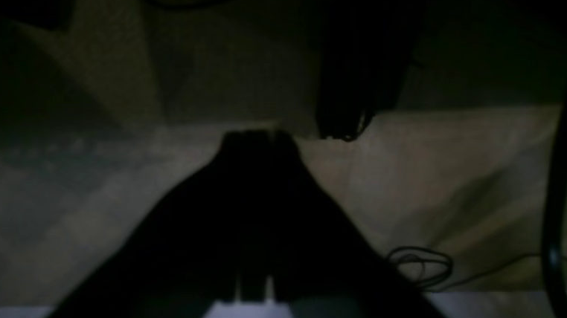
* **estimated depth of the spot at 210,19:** 506 mm.
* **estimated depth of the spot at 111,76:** 546 mm.
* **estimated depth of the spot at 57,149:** 620 mm.
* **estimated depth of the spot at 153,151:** 633 mm.
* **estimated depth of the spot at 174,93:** 572 mm.
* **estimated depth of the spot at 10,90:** 548 mm.
